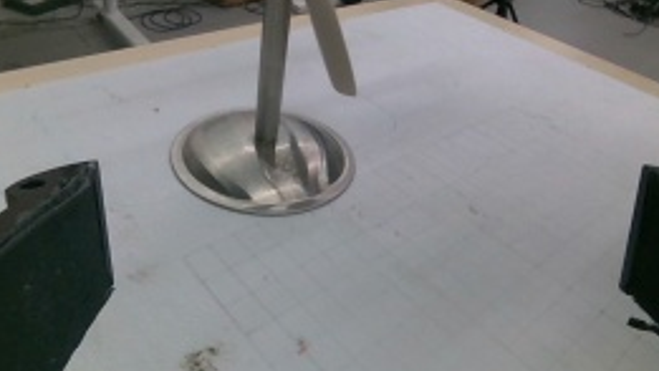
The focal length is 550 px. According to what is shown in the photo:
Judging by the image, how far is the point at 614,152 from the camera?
54.9 cm

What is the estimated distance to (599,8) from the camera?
3237mm

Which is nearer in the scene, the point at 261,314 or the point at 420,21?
the point at 261,314

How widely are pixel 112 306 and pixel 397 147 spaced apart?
0.279m

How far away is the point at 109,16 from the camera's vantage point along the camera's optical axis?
6.622 ft

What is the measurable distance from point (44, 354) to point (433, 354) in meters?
0.280

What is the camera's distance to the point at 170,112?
48.8cm

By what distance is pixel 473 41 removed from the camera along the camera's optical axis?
0.744 meters

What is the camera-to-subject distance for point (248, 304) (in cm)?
33.0

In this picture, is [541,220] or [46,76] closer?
[541,220]

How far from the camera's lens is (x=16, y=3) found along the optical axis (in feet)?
6.886

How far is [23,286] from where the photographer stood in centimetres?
6.5

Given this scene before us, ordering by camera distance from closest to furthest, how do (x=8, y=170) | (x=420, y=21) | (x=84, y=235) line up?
(x=84, y=235)
(x=8, y=170)
(x=420, y=21)

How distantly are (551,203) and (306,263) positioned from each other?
22.4 centimetres

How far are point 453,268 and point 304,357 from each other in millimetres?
129

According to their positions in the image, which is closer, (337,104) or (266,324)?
(266,324)

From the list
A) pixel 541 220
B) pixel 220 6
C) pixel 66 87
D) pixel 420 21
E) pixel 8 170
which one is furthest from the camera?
pixel 220 6

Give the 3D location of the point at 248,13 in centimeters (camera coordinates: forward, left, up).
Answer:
(240.7, 36.3, 77.0)

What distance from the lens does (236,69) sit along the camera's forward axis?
0.574m

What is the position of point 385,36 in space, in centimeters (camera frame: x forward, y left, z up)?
(70.9, -7.2, 19.5)

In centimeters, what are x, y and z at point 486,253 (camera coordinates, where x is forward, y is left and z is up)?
(39.9, -11.1, -4.8)

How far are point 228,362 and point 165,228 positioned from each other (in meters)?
0.113

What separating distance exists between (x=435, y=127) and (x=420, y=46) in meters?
0.204
